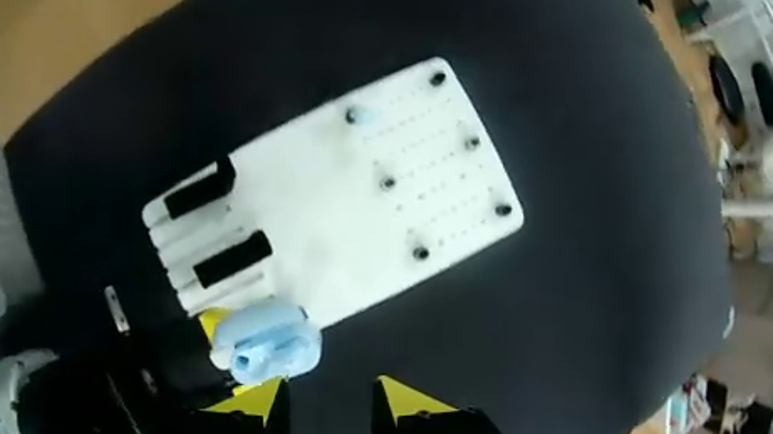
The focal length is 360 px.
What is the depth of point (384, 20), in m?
0.270
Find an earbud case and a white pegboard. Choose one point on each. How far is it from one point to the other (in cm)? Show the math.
Earbud case: at (269, 341), depth ≈ 17.3 cm
White pegboard: at (369, 198), depth ≈ 27.7 cm
Gap across the image ≈ 10.5 cm
Depth gap = 27.7 - 17.3 = 10.4 cm
Distance = √(gap across the image² + depth gap²) = √(10.5² + 10.4²) = 14.8 cm
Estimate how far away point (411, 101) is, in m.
0.271
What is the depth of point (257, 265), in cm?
27.9
